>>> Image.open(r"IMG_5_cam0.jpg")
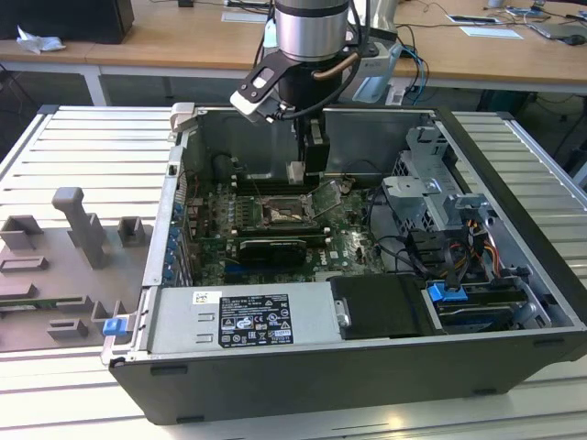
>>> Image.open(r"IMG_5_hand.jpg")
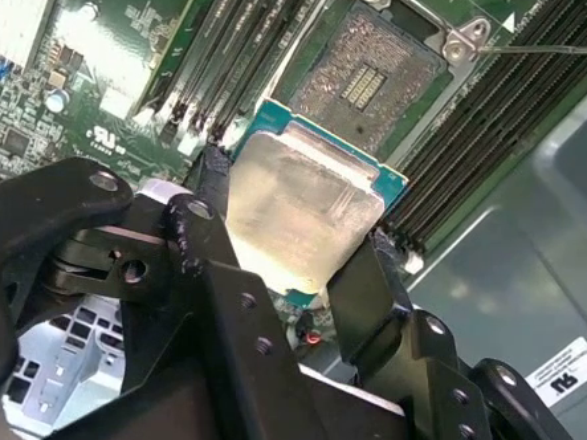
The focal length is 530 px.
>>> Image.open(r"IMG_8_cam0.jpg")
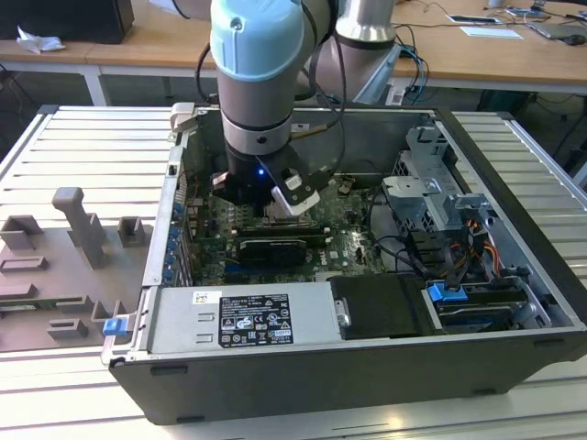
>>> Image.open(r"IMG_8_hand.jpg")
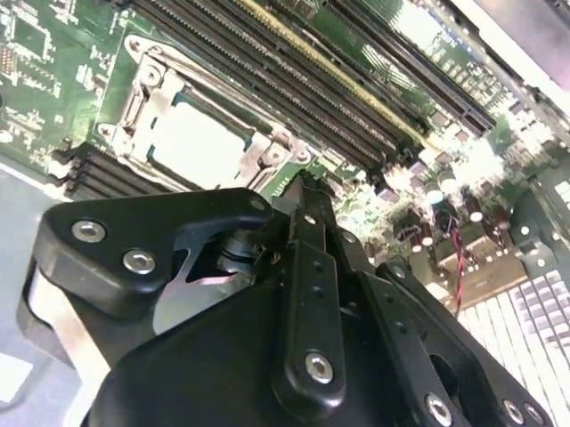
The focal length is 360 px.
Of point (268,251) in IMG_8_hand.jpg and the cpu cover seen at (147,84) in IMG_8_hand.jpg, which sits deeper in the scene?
The cpu cover seen at (147,84) in IMG_8_hand.jpg.

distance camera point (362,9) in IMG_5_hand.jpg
22.9 centimetres.

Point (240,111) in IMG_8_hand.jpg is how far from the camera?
17.1 centimetres.

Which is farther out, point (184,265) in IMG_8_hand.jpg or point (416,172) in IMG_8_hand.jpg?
Point (416,172) in IMG_8_hand.jpg.

